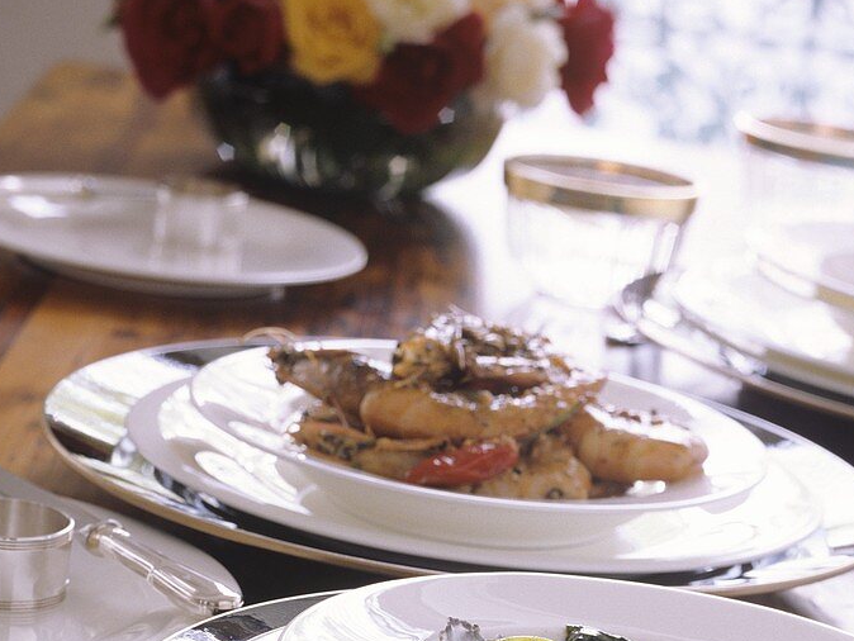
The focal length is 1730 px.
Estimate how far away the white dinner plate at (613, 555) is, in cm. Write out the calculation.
Opposite edges: (133, 444), (810, 537)
Physical size ≈ 35.2 cm
Apparent size = √((810 − 133)² + (537 − 444)²) = 683 px
Distance from the camera = focal length × physical size / apparent size = 1730 × 35.2 / 683 = 89.2 cm
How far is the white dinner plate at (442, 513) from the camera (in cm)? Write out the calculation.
Opposite edges: (198, 412), (765, 456)
Physical size ≈ 29.9 cm
Apparent size = √((765 − 198)² + (456 − 412)²) = 569 px
Distance from the camera = focal length × physical size / apparent size = 1730 × 29.9 / 569 = 90.9 cm
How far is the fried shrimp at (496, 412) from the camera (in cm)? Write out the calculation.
Opposite edges: (361, 404), (594, 400)
Physical size ≈ 12.4 cm
Apparent size = √((594 − 361)² + (404 − 400)²) = 233 px
Distance from the camera = focal length × physical size / apparent size = 1730 × 12.4 / 233 = 92.1 cm
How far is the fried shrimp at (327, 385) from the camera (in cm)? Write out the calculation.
Opposite edges: (270, 349), (361, 404)
Physical size ≈ 5.9 cm
Apparent size = √((361 − 270)² + (404 − 349)²) = 106 px
Distance from the camera = focal length × physical size / apparent size = 1730 × 5.9 / 106 = 96.3 cm
